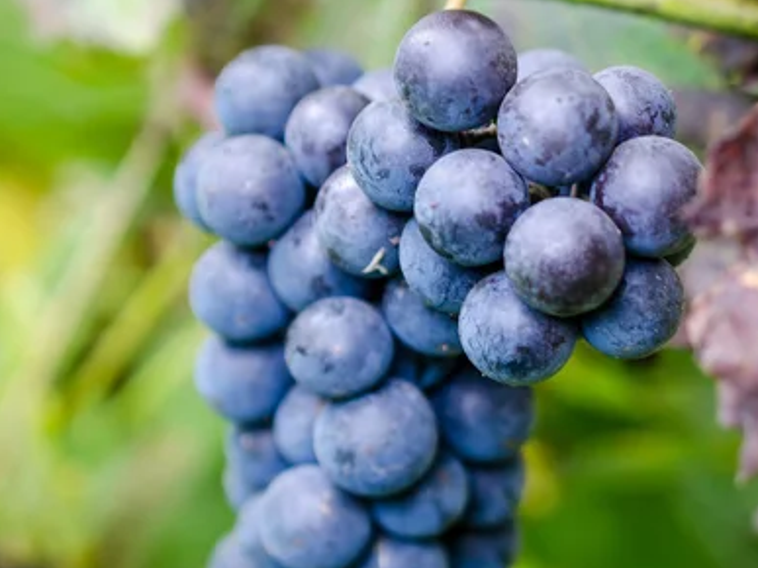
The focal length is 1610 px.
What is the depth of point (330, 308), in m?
0.223
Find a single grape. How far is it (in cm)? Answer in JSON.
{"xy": [649, 194], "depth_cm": 19.9}
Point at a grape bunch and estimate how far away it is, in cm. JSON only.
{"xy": [410, 310], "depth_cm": 22.1}
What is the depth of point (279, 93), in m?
0.231
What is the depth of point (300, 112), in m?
0.227
